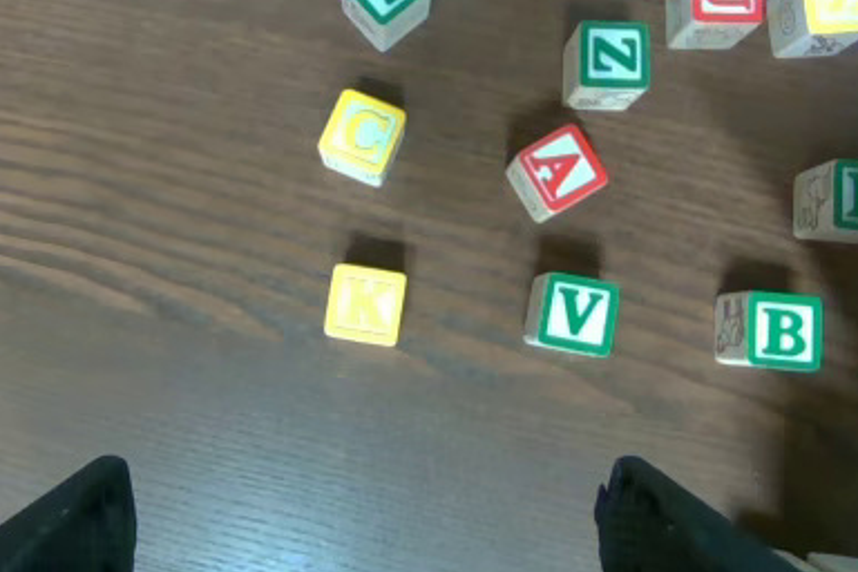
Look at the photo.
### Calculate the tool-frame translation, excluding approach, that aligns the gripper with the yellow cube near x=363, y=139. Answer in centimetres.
Right by 0.1 centimetres and down by 2.4 centimetres

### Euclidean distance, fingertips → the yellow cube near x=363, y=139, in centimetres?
22.7 centimetres

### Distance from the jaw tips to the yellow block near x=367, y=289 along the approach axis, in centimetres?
19.0 centimetres

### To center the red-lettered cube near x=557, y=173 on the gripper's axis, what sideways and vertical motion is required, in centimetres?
Right by 8.2 centimetres and down by 3.5 centimetres

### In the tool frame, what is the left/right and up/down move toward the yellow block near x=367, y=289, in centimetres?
Right by 0.3 centimetres and down by 7.6 centimetres

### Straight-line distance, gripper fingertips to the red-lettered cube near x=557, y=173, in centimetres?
23.3 centimetres

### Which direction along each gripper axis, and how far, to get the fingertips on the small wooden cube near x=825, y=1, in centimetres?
Right by 20.0 centimetres, up by 3.0 centimetres and forward by 25.3 centimetres

